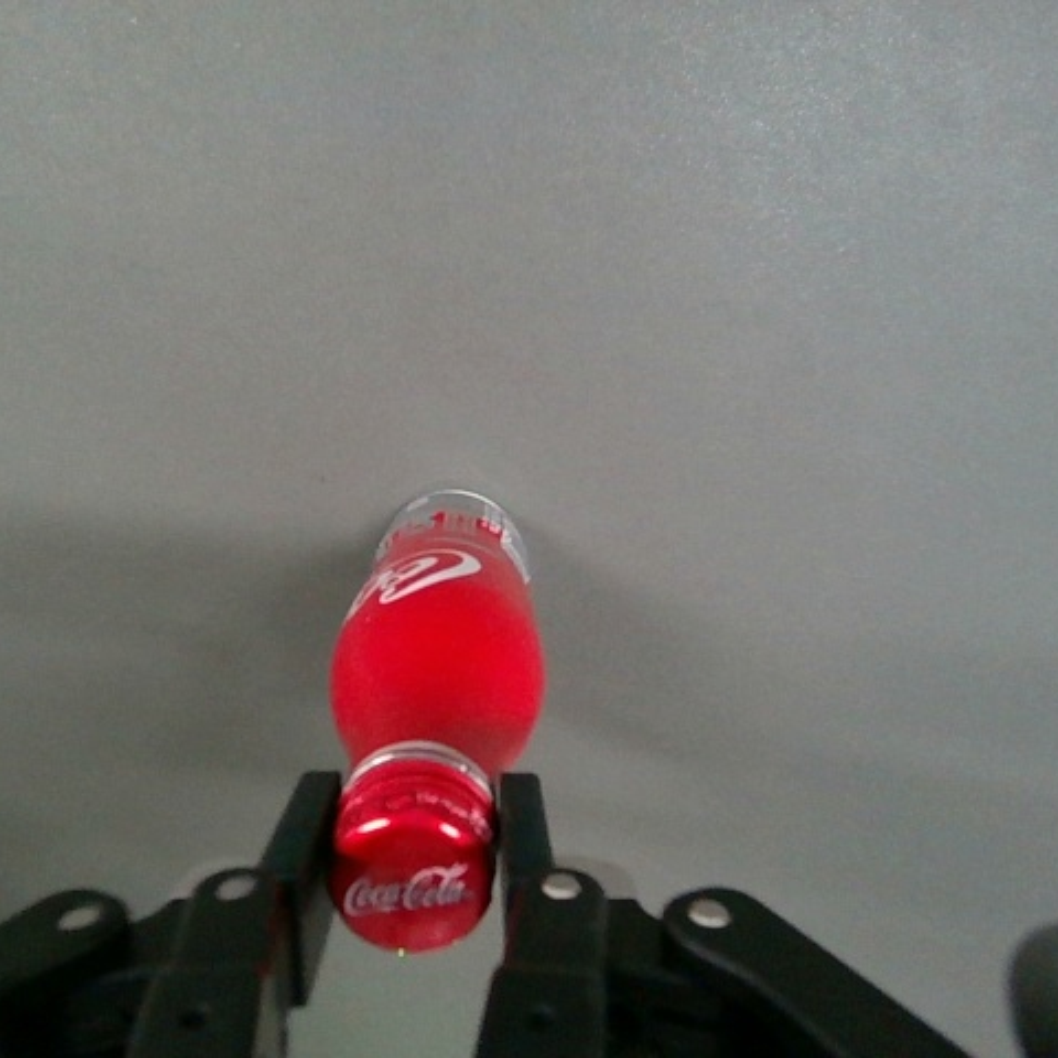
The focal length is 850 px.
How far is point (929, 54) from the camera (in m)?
0.266
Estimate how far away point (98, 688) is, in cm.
32.6
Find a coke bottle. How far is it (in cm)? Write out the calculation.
Pixel: (439, 671)
Edge pixels: (336, 720), (534, 720)
Size in pixels = 534 − 336 = 198 px
Actual size ≈ 4.3 cm
Distance from the camera = focal length × actual size / size in pixels = 850 × 4.3 / 198 = 18.5 cm
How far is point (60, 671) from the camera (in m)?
0.325
